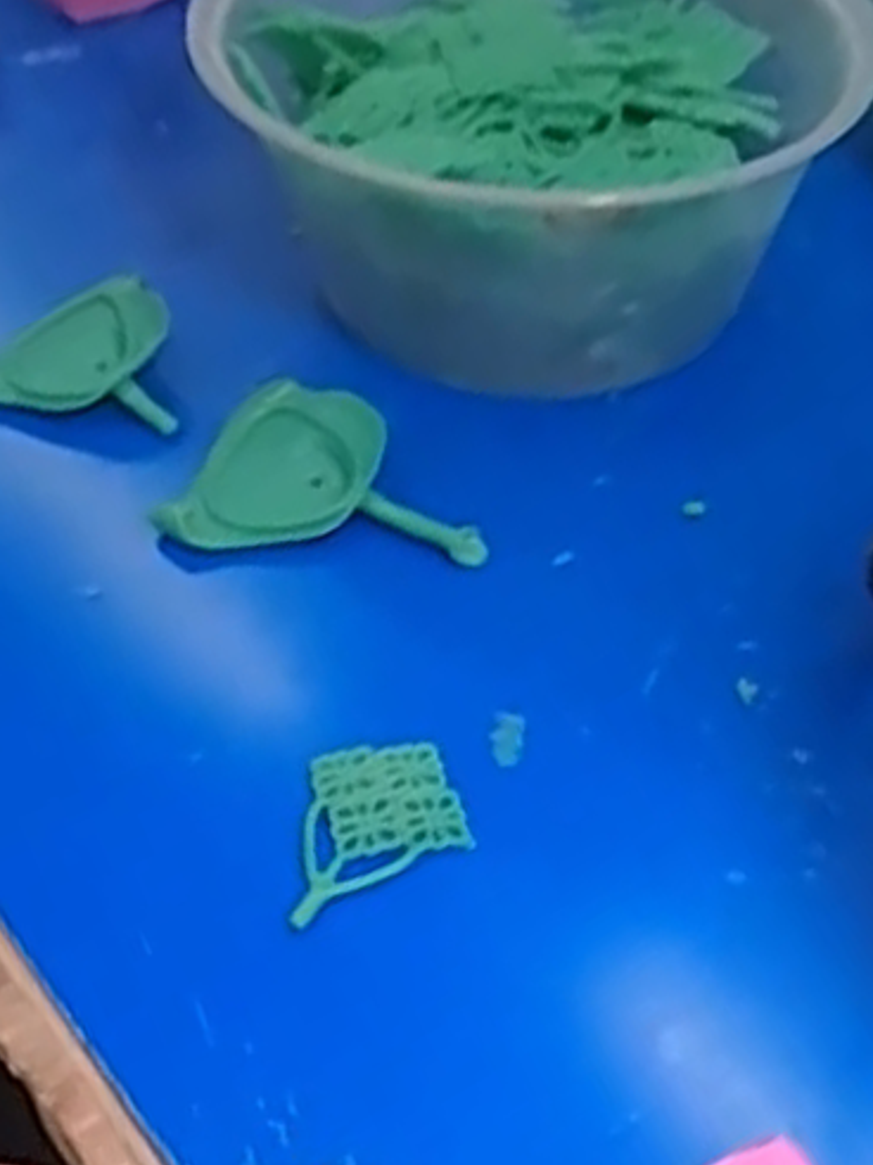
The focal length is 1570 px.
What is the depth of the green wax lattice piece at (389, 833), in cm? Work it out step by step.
Endpoints: (313, 760), (312, 923)
Real span ≈ 3.2 cm
Span in pixels = √((313 - 312)² + (923 - 760)²) = 163 px
Depth = focal length × real span / span in pixels = 1570 × 3.2 / 163 = 30.8 cm
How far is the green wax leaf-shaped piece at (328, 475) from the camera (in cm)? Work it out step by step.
Endpoints: (151, 518), (482, 538)
Real span ≈ 7.8 cm
Span in pixels = √((482 - 151)² + (538 - 518)²) = 332 px
Depth = focal length × real span / span in pixels = 1570 × 7.8 / 332 = 36.9 cm
